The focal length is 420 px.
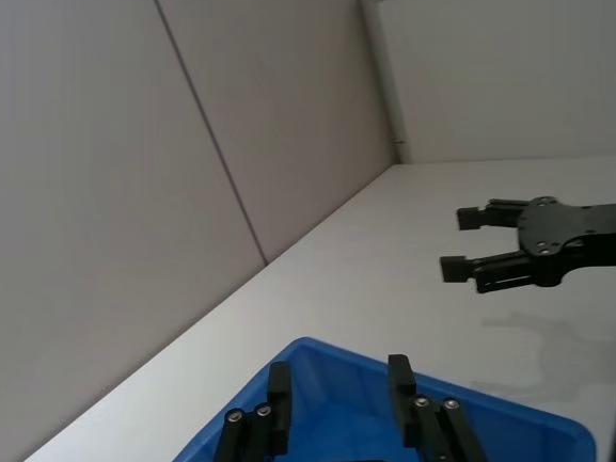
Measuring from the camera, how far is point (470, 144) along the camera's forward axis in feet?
2.70

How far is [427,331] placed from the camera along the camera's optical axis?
0.44 m

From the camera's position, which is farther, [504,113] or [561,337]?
[504,113]

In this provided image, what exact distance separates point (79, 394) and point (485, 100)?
2.568 ft

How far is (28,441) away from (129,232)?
253 millimetres

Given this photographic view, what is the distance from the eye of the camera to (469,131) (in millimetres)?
813

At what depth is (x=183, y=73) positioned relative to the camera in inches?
22.90

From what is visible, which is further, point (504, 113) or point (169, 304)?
point (504, 113)

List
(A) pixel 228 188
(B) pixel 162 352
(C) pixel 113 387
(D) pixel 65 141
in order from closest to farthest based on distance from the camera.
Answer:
(D) pixel 65 141 → (C) pixel 113 387 → (B) pixel 162 352 → (A) pixel 228 188

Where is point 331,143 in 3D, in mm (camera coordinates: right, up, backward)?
(45, 168, -812)

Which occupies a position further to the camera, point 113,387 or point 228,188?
point 228,188

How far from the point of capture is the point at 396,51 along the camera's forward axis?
2.703 ft

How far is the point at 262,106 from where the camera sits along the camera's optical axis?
68.3 cm

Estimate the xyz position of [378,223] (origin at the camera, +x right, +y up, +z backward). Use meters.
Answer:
(0.122, 0.013, -0.726)

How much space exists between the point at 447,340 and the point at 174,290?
365mm

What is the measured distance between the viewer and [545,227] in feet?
0.93

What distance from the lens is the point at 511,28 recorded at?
2.227ft

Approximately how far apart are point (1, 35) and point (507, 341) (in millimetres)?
590

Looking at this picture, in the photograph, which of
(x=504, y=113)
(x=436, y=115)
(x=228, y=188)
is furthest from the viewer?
(x=436, y=115)

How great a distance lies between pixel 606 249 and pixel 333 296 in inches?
13.78

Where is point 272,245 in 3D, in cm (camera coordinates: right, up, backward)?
(-6.0, -2.6, -71.9)

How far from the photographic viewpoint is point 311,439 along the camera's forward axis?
364mm

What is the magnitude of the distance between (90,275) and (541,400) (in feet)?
1.59
